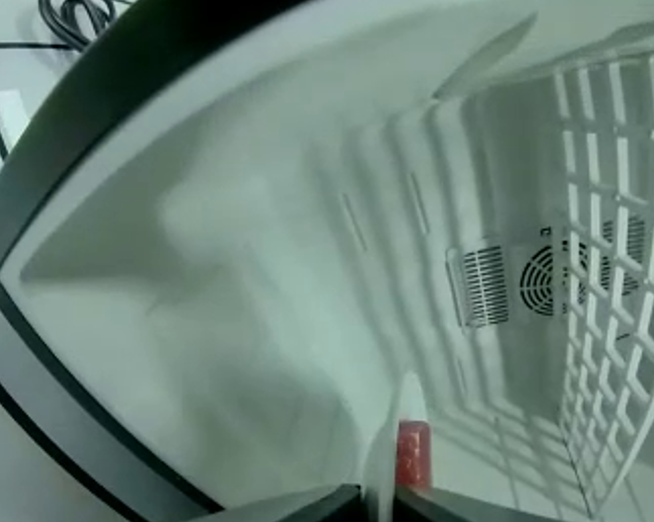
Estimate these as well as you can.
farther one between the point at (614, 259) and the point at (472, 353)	The point at (472, 353).
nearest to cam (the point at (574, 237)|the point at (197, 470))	The point at (197, 470).
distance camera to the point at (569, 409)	22.7 cm.
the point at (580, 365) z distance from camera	19.5 cm.
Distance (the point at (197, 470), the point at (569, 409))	33.4 cm.
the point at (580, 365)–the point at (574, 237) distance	11.1 cm.
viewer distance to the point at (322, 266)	29.5 cm.
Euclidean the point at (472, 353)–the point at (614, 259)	20.2 cm.
